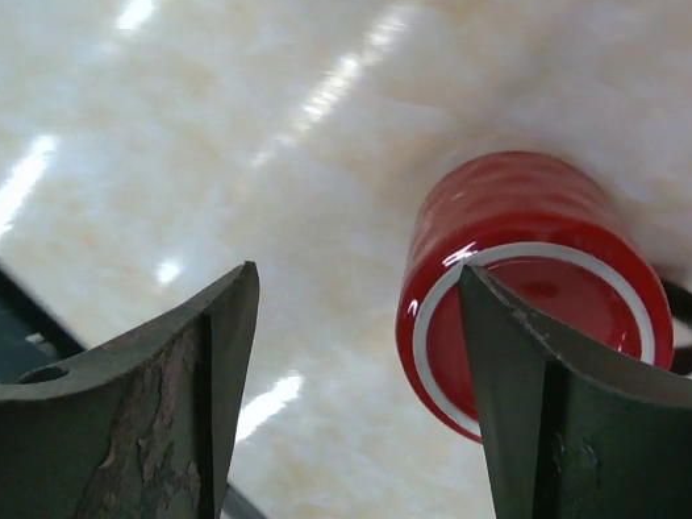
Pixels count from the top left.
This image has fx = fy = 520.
Question: Under the rule 'ignore the red mug at (517, 215) unless it is the nearer of it and the small handle at (690, 308) to the lens', is the red mug at (517, 215) ignored?
Answer: No

Question: If the small handle at (690, 308) and the red mug at (517, 215) swapped places, which way would the small handle at (690, 308) have to move across the image, right or left?
Answer: Left

Question: In the camera's image, would moving the red mug at (517, 215) straight to the right head it toward the small handle at (690, 308)?
Answer: Yes

Question: If the image is revealed gradually from the bottom up, which of the red mug at (517, 215) or the small handle at (690, 308) appears first?
Answer: The small handle

